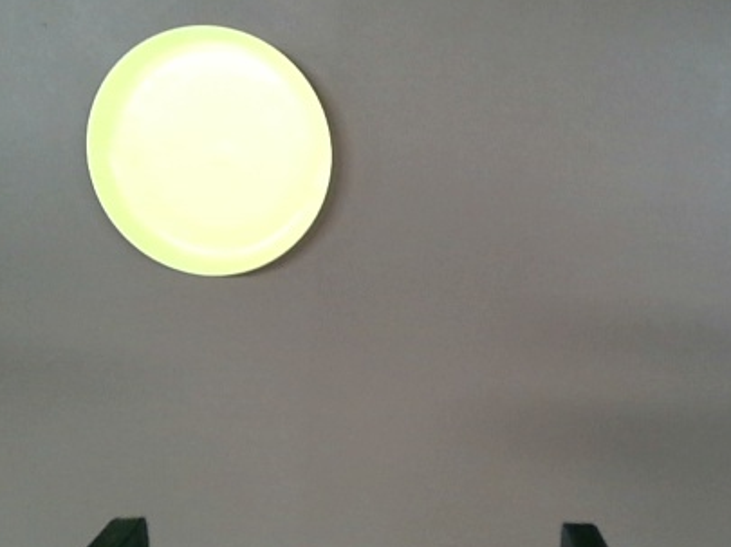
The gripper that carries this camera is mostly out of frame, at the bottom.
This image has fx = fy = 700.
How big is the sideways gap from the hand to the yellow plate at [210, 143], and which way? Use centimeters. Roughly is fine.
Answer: 14 centimeters to the left
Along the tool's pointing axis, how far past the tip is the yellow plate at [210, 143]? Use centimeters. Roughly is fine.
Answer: About 39 centimeters
